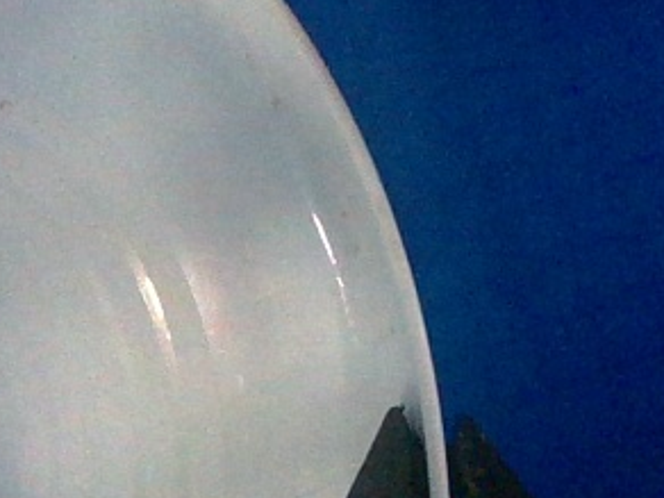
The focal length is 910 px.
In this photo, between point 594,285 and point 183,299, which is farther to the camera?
point 594,285

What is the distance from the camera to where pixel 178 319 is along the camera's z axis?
0.403 feet

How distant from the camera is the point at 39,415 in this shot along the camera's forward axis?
129 millimetres

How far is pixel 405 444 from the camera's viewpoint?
0.289ft

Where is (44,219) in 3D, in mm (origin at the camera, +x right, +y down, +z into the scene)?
(-41, -4, 131)

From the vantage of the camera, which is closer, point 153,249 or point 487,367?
point 153,249

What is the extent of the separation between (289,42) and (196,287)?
4.0 centimetres

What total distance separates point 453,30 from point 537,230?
0.10m

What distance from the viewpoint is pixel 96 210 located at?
128mm

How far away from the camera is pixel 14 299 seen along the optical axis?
0.13 metres

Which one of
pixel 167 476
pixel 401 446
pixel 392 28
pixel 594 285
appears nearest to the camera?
pixel 401 446

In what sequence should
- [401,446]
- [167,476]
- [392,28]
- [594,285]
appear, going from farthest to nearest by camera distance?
[392,28] → [594,285] → [167,476] → [401,446]

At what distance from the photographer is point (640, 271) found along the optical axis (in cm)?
31.6

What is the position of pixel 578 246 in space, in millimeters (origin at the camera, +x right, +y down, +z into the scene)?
(89, -1, 329)

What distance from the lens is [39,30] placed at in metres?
0.13

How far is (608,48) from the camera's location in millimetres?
349

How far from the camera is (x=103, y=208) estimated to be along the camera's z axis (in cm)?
12.7

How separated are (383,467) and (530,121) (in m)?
0.29

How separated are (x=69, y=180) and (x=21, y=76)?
17 millimetres

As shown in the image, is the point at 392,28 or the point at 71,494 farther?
the point at 392,28

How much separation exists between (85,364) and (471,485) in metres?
0.06

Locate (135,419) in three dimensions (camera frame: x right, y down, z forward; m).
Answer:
(-0.027, 0.023, 0.124)

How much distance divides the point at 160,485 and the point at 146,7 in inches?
2.49
